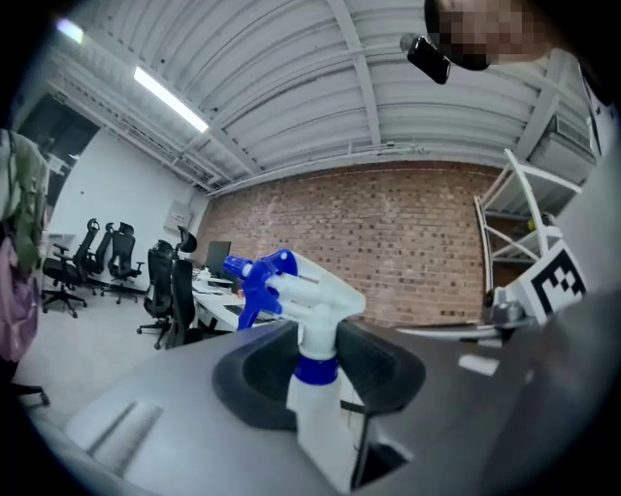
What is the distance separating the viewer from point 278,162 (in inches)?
82.71

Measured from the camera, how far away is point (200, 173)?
2.270 meters

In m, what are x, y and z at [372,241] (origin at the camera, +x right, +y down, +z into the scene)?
(0.529, -0.054, 1.234)

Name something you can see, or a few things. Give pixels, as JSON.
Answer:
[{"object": "spray bottle", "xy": [317, 391]}]

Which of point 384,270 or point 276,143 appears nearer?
point 384,270

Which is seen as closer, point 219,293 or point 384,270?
point 384,270

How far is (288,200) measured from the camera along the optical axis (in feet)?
5.802

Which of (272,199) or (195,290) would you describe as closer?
(195,290)

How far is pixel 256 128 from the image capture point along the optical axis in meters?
1.518

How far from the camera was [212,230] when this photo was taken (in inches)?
90.90

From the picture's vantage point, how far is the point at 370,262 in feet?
3.901

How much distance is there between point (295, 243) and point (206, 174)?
8.241 ft

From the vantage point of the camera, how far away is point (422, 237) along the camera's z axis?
1.070m

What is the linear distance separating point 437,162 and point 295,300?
2011 mm

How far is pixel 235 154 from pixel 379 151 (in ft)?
6.293

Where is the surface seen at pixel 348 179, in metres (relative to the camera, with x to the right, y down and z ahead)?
(0.411, -0.765, 1.525)

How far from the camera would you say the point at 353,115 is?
1244 millimetres

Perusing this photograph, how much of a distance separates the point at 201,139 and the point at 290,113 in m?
1.460
